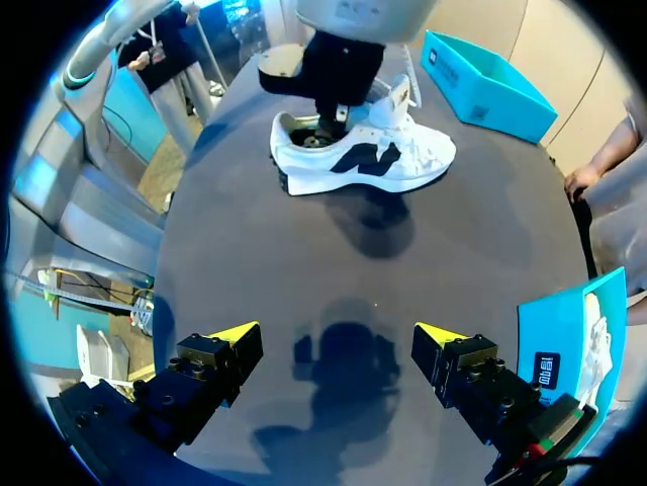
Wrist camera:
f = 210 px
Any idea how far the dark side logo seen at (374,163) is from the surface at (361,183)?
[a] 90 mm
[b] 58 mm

b

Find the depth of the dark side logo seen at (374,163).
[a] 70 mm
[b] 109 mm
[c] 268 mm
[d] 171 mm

c

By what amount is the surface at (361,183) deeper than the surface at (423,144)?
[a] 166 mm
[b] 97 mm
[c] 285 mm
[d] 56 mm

d

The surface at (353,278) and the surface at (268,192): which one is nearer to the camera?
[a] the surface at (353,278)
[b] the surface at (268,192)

a

